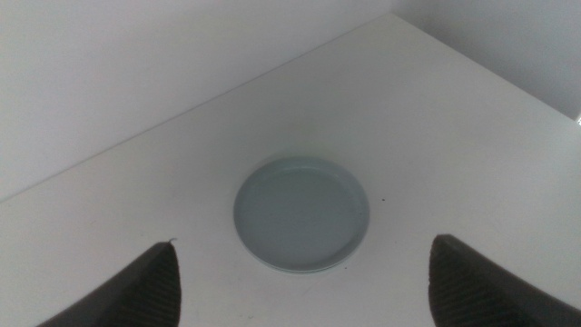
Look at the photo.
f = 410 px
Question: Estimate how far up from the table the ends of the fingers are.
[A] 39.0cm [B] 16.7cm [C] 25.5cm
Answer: A

